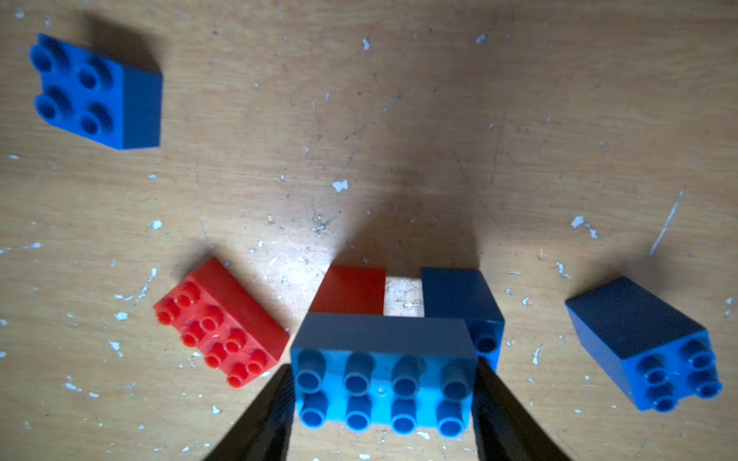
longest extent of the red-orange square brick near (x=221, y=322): 60 millimetres.
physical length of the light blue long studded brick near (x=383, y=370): 55 millimetres.
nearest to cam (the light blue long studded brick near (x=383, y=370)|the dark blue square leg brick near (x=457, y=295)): The light blue long studded brick.
